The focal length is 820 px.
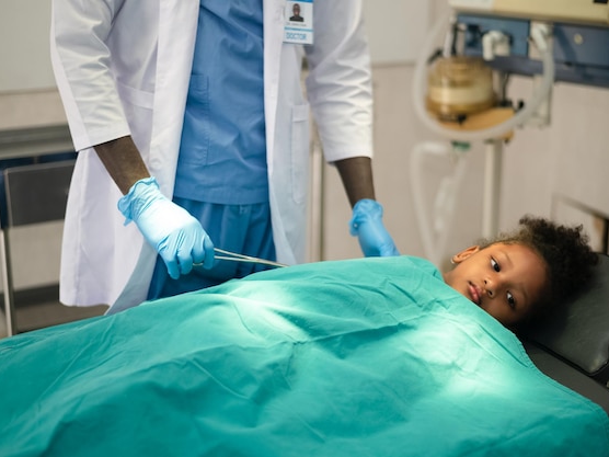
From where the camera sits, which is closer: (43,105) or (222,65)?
(222,65)

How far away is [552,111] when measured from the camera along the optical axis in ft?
10.4

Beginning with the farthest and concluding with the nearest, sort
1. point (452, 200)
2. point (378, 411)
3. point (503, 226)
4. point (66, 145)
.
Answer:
point (503, 226), point (452, 200), point (66, 145), point (378, 411)

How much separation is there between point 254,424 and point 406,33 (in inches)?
89.8

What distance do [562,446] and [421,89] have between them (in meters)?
1.58

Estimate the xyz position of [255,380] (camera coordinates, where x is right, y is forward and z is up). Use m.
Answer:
(-0.08, 1.27, -0.23)

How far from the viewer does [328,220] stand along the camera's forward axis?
3.31 m

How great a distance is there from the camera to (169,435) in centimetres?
117

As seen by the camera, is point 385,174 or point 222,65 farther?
point 385,174

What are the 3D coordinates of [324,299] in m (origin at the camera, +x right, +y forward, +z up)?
(0.04, 1.48, -0.13)

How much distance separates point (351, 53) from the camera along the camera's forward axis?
183 centimetres

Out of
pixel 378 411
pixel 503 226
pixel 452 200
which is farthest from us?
pixel 503 226

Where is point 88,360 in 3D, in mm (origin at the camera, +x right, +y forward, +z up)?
(-349, 1331, -212)

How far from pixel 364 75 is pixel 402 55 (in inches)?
55.7

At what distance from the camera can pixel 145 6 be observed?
5.18 ft

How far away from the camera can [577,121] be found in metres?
3.04

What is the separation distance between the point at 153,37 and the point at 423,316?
738mm

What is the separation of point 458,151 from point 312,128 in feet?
1.63

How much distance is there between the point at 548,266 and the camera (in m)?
1.75

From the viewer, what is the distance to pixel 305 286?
150cm

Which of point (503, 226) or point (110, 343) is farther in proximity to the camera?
point (503, 226)

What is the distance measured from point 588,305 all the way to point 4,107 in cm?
187

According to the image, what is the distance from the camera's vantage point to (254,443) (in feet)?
3.79
